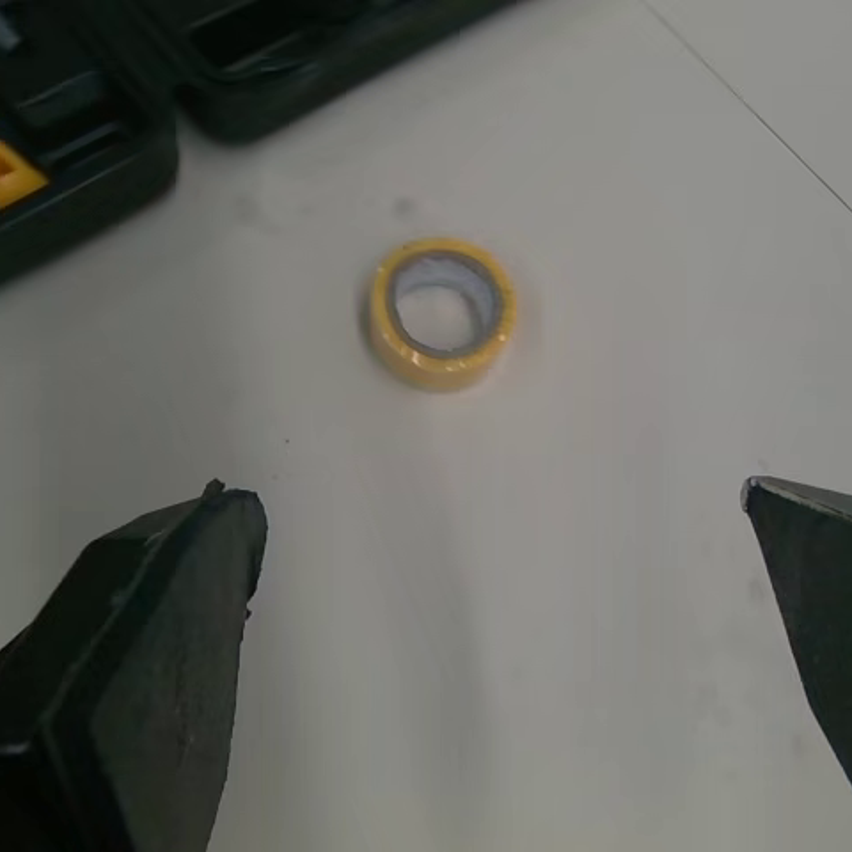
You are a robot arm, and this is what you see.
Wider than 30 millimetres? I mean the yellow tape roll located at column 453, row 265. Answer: Yes.
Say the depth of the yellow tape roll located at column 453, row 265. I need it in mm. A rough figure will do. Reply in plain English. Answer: Depth: 220 millimetres.
